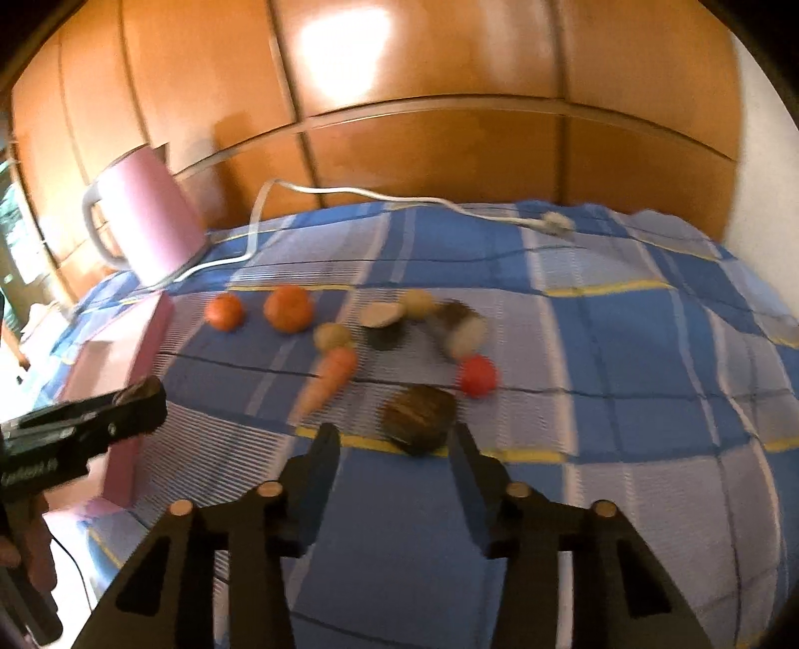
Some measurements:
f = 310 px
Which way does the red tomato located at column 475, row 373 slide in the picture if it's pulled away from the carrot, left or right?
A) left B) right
B)
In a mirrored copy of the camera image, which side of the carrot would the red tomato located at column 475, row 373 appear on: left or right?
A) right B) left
B)
